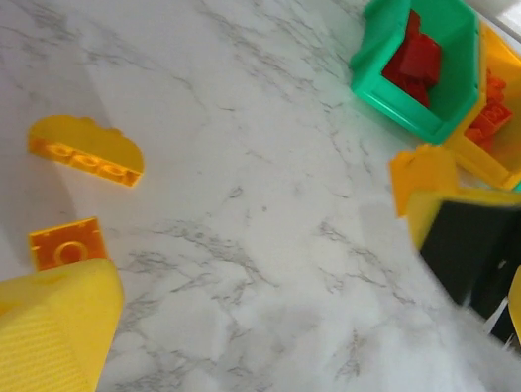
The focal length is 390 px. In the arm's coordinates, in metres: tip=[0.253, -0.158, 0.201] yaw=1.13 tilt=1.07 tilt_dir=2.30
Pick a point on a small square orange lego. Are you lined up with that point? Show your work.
Small square orange lego: at (65, 244)
Where the gripper would land if lowered straight down: (136, 310)
Offset right in the image ≈ -0.049 m
Offset up in the image ≈ 0.028 m
Image right, in the arm's axes = (cos(yaw), sin(yaw)) = (cos(1.13), sin(1.13)) = (0.427, 0.904)
Image up, in the arm's axes = (-sin(yaw), cos(yaw)) = (-0.904, 0.427)
Move = offset right · image right + offset up · image up = -0.049 · (0.427, 0.904) + 0.028 · (-0.904, 0.427) = (-0.046, -0.032) m
New position = tip + move = (0.253, -0.158) + (-0.046, -0.032) = (0.207, -0.190) m
Distance to move = √((-0.046)² + (-0.032)²) = 0.056 m
Lined up (within 0.02 m)? 0.056 ≥ 0.02, so no
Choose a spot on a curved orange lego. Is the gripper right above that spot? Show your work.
Curved orange lego: at (86, 150)
Where the gripper would land if lowered straight down: (136, 310)
Offset right in the image ≈ -0.050 m
Offset up in the image ≈ 0.083 m
Image right, in the arm's axes = (cos(yaw), sin(yaw)) = (cos(1.13), sin(1.13)) = (0.427, 0.904)
Image up, in the arm's axes = (-sin(yaw), cos(yaw)) = (-0.904, 0.427)
Move = offset right · image right + offset up · image up = -0.050 · (0.427, 0.904) + 0.083 · (-0.904, 0.427) = (-0.096, -0.010) m
New position = tip + move = (0.253, -0.158) + (-0.096, -0.010) = (0.157, -0.168) m
Distance to move = √((-0.096)² + (-0.010)²) = 0.097 m
Lined up (within 0.02 m)? 0.097 ≥ 0.02, so no
